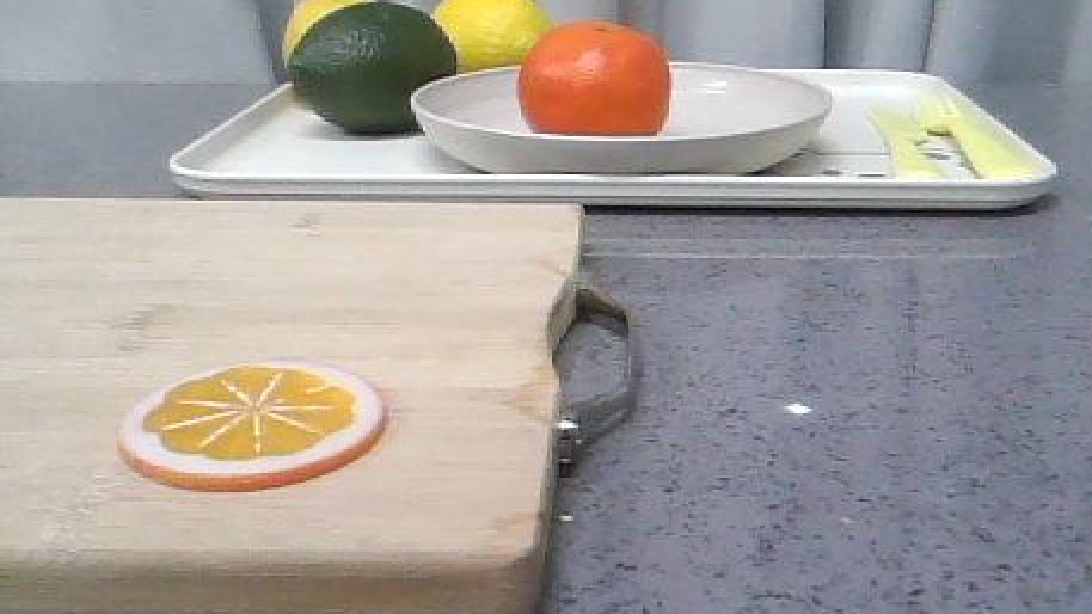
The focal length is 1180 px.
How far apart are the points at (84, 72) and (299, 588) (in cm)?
65.9
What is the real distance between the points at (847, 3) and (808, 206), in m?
0.36
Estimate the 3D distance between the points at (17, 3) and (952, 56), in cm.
59.9
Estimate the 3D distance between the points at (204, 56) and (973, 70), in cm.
49.5
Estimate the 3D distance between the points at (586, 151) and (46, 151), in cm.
49.8
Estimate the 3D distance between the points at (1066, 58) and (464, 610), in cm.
74.2
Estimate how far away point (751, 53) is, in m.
0.75
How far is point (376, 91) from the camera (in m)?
0.57
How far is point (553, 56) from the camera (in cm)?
51.8
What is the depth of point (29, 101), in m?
0.77
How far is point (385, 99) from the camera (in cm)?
57.8
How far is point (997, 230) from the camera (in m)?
0.48
